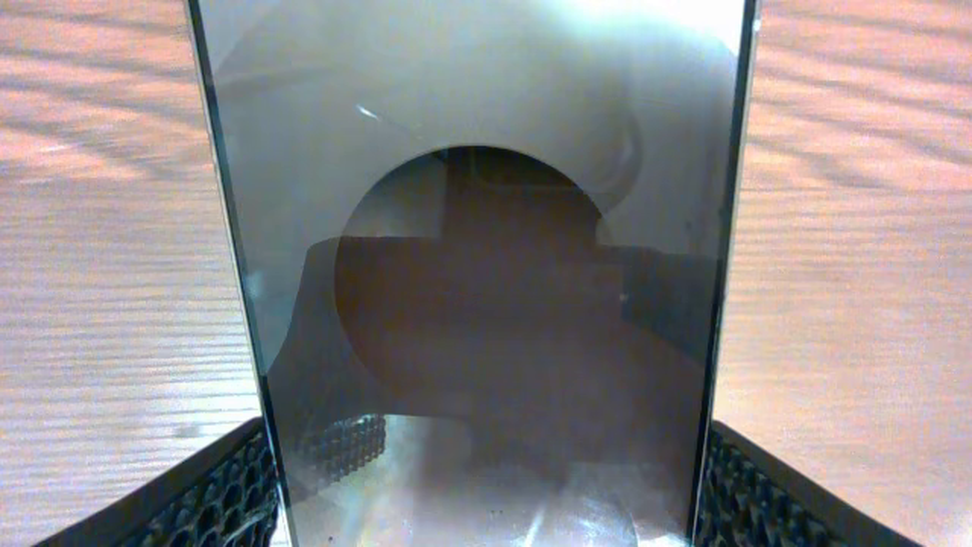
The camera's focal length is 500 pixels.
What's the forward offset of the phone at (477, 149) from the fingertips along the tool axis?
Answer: 0.009 meters
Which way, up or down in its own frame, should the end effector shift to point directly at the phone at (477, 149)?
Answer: up
